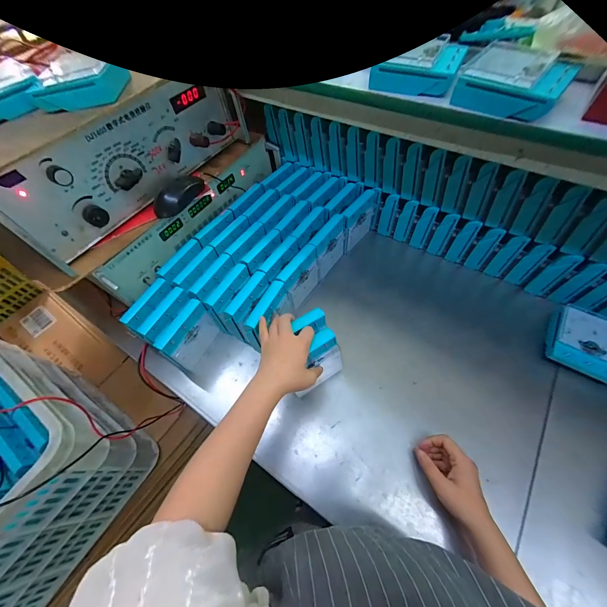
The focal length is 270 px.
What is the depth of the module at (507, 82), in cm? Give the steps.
Opposite edges: (462, 68), (561, 95)
True size: about 13.0 cm
Size in the image = sqrt((561 - 462)^2 + (95 - 68)^2) = 103 px
Distance from the camera = focal length * true size / size in the image = 270 * 13.0 / 103 = 34.1 cm
